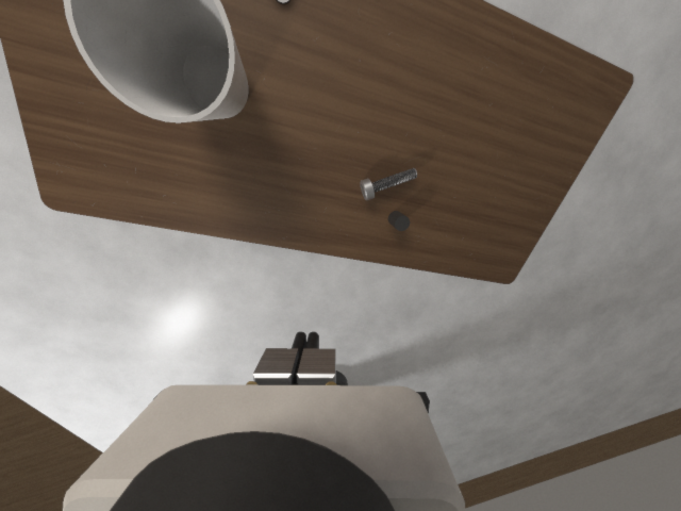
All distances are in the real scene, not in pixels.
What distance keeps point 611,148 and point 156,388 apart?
0.711 metres

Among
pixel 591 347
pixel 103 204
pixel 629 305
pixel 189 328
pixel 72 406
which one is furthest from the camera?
pixel 591 347

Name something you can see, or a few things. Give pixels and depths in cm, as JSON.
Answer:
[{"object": "bolt", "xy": [385, 182], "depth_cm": 25.5}, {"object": "cup", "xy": [162, 55], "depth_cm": 17.7}, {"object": "cap", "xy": [399, 220], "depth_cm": 26.8}]

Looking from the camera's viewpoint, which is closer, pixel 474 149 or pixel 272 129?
pixel 272 129

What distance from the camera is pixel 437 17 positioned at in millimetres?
215

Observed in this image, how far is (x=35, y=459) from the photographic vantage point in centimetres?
154.1

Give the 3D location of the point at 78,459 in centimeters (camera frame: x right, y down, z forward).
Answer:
(-180.9, 140.5, 159.9)

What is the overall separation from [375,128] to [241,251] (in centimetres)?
20.8

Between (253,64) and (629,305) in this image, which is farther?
(629,305)

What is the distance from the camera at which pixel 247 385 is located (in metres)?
0.095

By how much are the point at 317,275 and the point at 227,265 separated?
113 millimetres

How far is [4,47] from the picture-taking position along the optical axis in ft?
0.604

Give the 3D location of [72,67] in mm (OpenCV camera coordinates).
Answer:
(-224, -157, 194)

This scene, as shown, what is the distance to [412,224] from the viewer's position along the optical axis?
0.978ft

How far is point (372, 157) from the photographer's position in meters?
0.258

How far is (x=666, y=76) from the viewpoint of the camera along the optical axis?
267mm

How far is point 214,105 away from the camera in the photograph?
141mm

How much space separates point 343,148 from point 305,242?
0.115 metres
